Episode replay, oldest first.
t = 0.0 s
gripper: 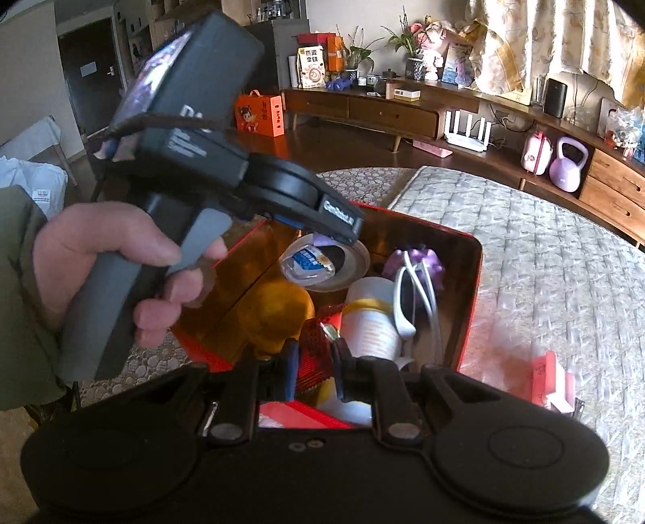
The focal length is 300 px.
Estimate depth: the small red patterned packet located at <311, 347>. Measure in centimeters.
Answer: ~13.5 cm
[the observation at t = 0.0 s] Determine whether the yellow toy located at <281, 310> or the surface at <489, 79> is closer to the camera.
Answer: the yellow toy located at <281, 310>
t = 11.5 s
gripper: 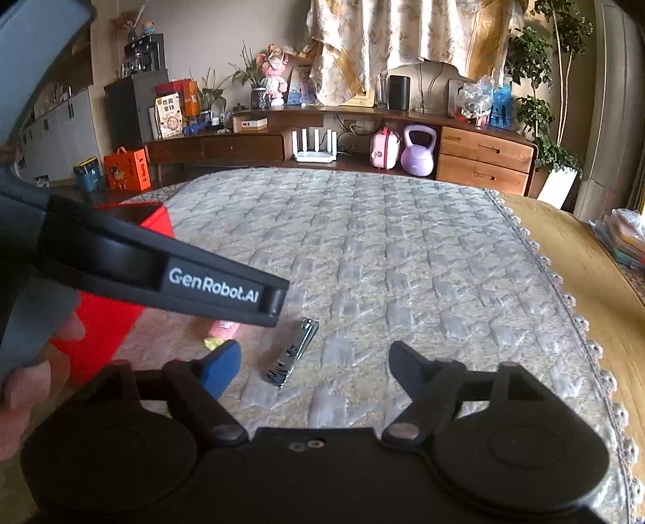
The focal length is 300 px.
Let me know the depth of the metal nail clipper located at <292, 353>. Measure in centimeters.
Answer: ~19.4 cm
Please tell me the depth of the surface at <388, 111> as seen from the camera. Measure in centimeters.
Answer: ~145.4 cm
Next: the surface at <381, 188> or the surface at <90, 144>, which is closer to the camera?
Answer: the surface at <381, 188>
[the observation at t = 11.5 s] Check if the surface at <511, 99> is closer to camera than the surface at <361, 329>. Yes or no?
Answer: no
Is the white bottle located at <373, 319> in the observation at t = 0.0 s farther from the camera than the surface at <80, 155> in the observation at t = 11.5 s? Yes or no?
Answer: no
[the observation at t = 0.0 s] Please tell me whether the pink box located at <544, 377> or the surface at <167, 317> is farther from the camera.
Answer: the pink box located at <544, 377>
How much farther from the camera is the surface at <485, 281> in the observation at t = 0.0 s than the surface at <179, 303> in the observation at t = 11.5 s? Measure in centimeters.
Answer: 19.1 cm
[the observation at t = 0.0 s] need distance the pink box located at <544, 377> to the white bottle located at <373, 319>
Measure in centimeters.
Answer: ~14.9 cm
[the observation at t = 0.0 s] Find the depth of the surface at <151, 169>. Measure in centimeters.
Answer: ~9.9 cm
